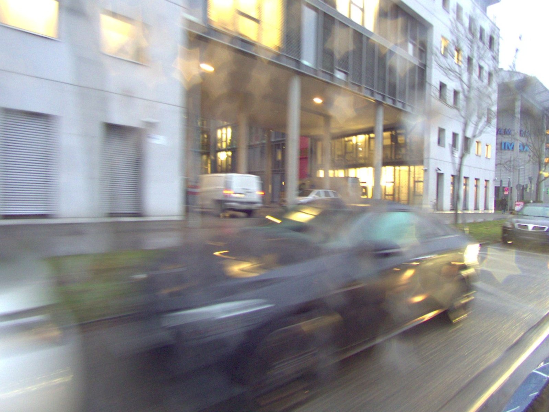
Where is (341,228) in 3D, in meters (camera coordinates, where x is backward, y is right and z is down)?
(-4.62, 0.90, 0.30)

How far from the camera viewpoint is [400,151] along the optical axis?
30.7 meters

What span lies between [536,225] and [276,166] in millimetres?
32533

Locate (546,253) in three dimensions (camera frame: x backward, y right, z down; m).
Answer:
(-10.28, 8.12, 1.35)

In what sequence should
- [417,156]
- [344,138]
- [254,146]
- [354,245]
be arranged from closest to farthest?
[354,245]
[417,156]
[344,138]
[254,146]

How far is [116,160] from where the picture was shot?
38.2ft

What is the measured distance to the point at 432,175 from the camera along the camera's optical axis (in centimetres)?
2605

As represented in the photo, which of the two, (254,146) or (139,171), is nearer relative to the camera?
(139,171)

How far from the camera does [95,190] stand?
1070 cm

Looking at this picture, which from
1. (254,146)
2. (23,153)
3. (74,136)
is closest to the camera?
(23,153)

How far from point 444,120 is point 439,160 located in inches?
122

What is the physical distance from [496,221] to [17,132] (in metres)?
20.4

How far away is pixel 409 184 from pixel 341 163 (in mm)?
7337

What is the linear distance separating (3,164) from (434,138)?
26.1 metres

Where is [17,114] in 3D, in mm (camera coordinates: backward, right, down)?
(-9485, -7235, -2466)

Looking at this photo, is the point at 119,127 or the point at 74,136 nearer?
the point at 74,136

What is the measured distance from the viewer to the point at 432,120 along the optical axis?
1018 inches

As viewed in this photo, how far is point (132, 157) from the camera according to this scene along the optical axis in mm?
12022

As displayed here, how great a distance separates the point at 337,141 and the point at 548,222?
81.5ft

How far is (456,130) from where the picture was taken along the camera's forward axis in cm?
2873

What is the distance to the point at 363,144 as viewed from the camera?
39.1 meters

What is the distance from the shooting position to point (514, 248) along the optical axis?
34.3 feet

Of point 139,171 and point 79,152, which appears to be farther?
point 139,171
